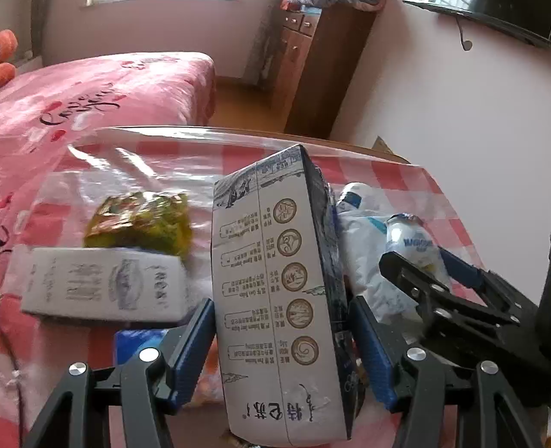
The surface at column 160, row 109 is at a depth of 60 centimeters.
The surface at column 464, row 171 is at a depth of 68 centimeters.
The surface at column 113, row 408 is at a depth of 12 centimeters.
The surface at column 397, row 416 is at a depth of 15 centimeters.
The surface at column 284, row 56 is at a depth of 162 centimeters.
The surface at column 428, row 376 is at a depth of 6 centimeters.
